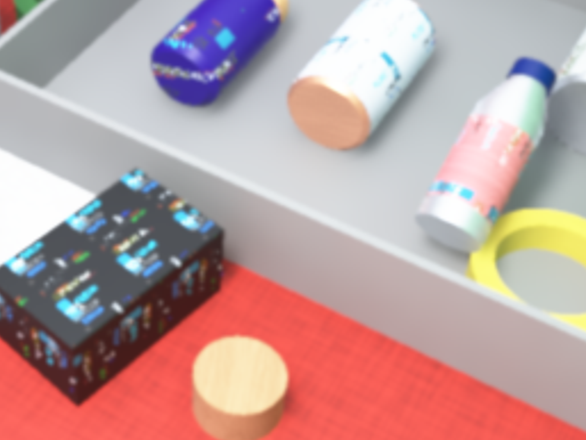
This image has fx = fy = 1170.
Prompt: Given the spot at (90, 185) and the spot at (564, 347), return the one farther from the camera.
Response: The spot at (90, 185).

Prompt: What depth would a depth sensor at the camera report for the cylinder located at (238, 390)?
Response: About 0.694 meters.

Prompt: Say which is nearer to the lens: the spot at (386, 363) or the spot at (204, 137).
Response: The spot at (386, 363).

Prompt: What's the depth to the spot at (350, 199)?
Response: About 0.844 meters.

Prompt: Could you estimate how far the spot at (379, 90) is from the camera?
Response: About 0.848 meters.

Prompt: Compute the depth of the spot at (388, 33) in camera coordinates.
Response: About 0.873 meters.

